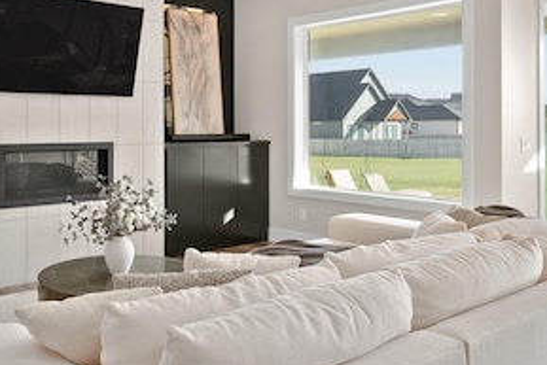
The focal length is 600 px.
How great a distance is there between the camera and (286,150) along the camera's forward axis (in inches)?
245

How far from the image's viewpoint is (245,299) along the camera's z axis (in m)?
1.66

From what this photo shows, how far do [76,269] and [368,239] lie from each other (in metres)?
1.87

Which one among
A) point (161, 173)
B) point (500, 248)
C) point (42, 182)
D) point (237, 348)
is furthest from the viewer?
point (161, 173)

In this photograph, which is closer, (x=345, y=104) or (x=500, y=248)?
(x=500, y=248)

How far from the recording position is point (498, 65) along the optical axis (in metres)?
4.70

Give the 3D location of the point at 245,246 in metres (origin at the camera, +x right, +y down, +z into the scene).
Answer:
(-0.31, 0.62, 6.08)

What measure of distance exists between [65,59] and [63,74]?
0.12 meters

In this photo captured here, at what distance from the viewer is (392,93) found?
5663mm

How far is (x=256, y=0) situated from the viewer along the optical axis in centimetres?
630

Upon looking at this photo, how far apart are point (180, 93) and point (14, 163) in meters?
2.07

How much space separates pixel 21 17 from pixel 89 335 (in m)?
3.20

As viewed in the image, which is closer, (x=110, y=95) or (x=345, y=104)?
(x=110, y=95)

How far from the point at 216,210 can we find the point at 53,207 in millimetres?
1797

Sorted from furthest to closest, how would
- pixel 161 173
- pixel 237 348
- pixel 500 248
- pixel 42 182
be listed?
pixel 161 173, pixel 42 182, pixel 500 248, pixel 237 348

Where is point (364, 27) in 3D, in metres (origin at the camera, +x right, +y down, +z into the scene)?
(0.82, -1.46, 5.72)

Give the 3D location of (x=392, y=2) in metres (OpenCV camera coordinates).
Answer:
(0.98, -1.53, 5.21)

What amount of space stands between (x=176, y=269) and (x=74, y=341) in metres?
1.88

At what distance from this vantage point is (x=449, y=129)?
17.3ft

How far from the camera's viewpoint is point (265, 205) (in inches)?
252

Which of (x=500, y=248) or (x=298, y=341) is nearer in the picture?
(x=298, y=341)

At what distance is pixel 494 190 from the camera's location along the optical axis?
4.80m

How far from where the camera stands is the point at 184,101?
19.3 ft
